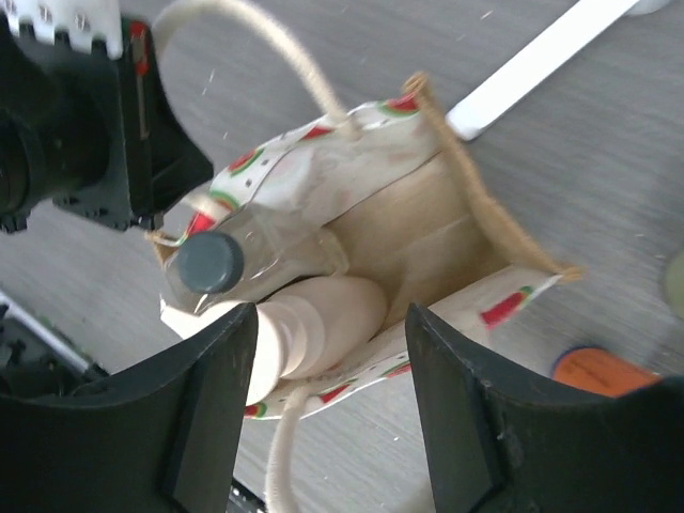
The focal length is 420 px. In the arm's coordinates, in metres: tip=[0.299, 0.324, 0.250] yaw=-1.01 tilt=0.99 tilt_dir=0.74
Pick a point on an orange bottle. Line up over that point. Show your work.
Orange bottle: pixel (590, 369)
Spot straight below the gripper: (403, 305)
Gap right in the picture ≈ 0.132 m
Gap up in the picture ≈ -0.042 m
Picture right, in the arm's axes = (cos(yaw), sin(yaw)) = (cos(-1.01), sin(-1.01)) = (0.532, -0.847)
Picture up, in the arm's axes = (-sin(yaw), cos(yaw)) = (0.847, 0.532)
Move = gap right · picture right + gap up · picture up = 0.132 · (0.532, -0.847) + (-0.042) · (0.847, 0.532) = (0.035, -0.134) m
Goal = tip + move = (0.299, 0.324) + (0.035, -0.134) = (0.334, 0.190) m
Distance to move = √(0.035² + (-0.134)²) = 0.138 m
Already lined up (within 0.02 m)? 0.138 ≥ 0.02, so no
